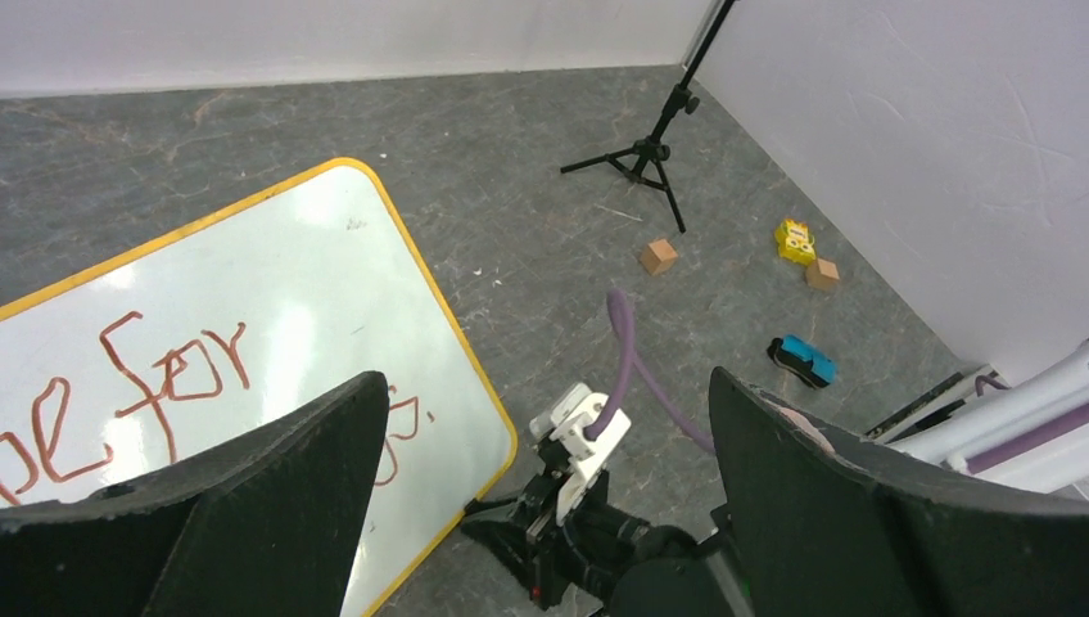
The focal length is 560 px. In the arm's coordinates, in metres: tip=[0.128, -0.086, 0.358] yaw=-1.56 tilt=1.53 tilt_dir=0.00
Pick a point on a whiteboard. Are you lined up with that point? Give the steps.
Whiteboard: pixel (175, 346)
Spot straight below the gripper: (426, 603)
Gap right in the picture ~ -0.167 m
Gap up in the picture ~ 0.097 m
Picture right, in the arm's axes = (cos(yaw), sin(yaw)) = (cos(-1.56), sin(-1.56)) = (0.011, -1.000)
Picture up, in the arm's axes = (-sin(yaw), cos(yaw)) = (1.000, 0.011)
Move = gap right * picture right + gap up * picture up = -0.167 * (0.011, -1.000) + 0.097 * (1.000, 0.011) = (0.095, 0.168) m
New position = tip + move = (0.128, -0.086) + (0.095, 0.168) = (0.223, 0.082) m
Length of the move = sqrt(0.095**2 + 0.168**2) = 0.193 m
Lined up (within 0.02 m)? 0.193 >= 0.02, so no
